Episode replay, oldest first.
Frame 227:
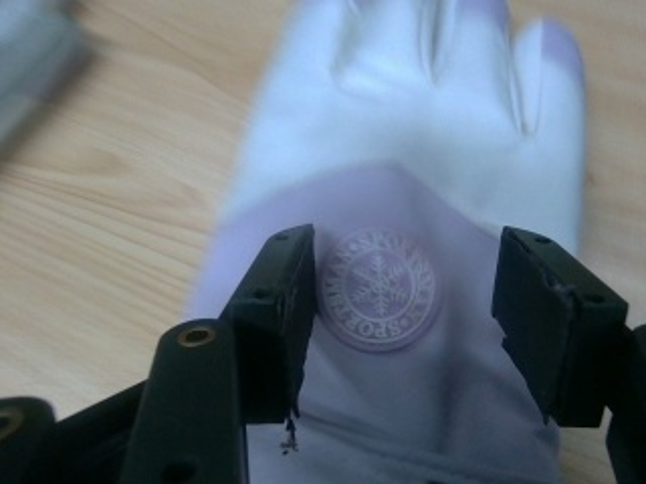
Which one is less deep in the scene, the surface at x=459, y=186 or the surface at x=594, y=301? The surface at x=594, y=301
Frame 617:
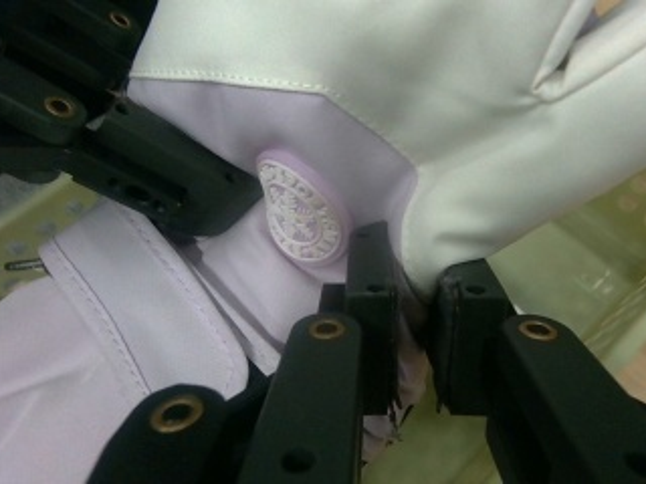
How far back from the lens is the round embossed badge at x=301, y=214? 96 mm
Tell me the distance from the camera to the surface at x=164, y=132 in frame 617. 89 mm
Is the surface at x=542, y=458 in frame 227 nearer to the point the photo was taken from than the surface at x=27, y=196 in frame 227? Yes
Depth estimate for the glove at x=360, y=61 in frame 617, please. 76 mm
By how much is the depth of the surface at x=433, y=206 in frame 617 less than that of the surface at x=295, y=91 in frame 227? 64 mm
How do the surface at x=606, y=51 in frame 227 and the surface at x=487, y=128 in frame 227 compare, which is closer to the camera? The surface at x=487, y=128 in frame 227
